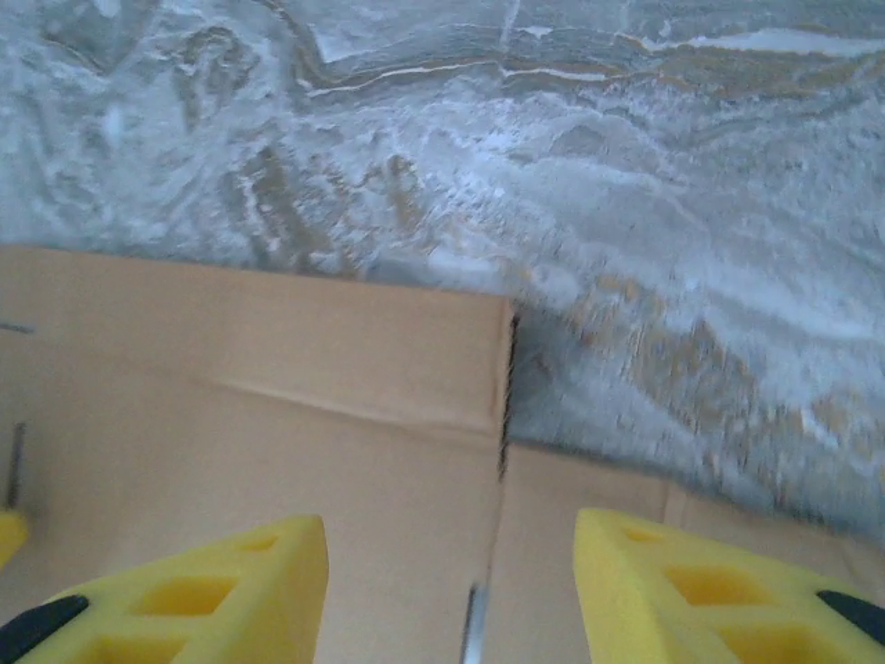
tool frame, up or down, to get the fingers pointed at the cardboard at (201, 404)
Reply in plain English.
In the gripper's frame, the vertical direction toward the cardboard at (201, 404) is down.

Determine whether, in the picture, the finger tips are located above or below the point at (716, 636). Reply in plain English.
The finger tips appear above the point at (716, 636) in the picture.

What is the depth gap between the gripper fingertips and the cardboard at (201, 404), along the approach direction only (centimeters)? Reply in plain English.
Along where the gripper points, the separation between its tips and the cardboard at (201, 404) is 13.7 centimeters.

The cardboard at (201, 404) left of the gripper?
Yes.

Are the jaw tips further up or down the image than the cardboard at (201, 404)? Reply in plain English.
The jaw tips are further down in the image.

